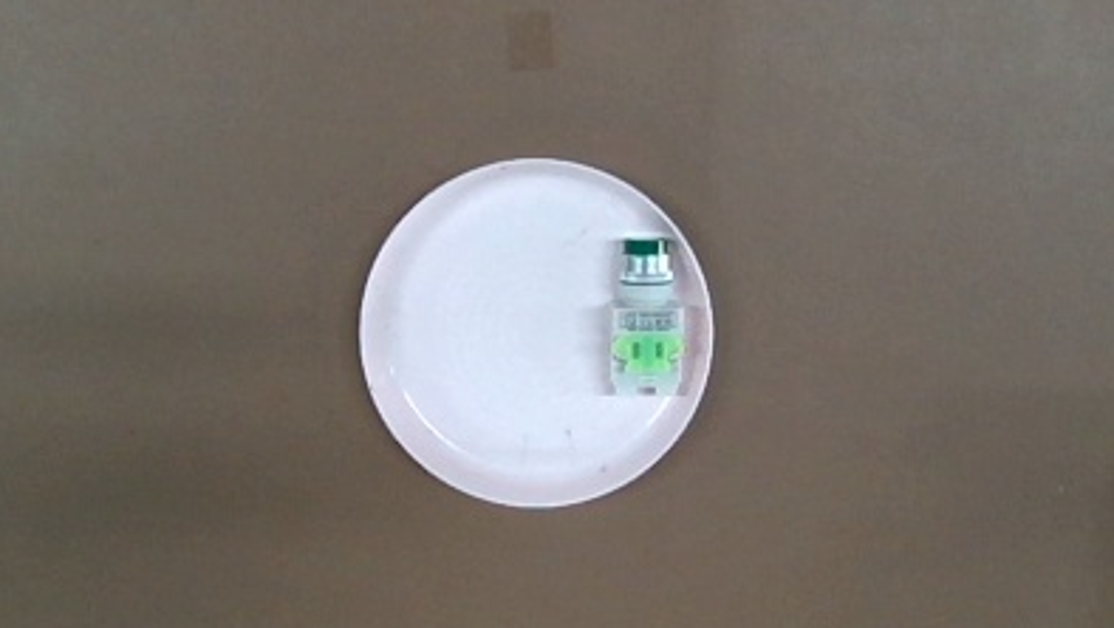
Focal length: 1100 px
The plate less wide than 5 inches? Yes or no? No.
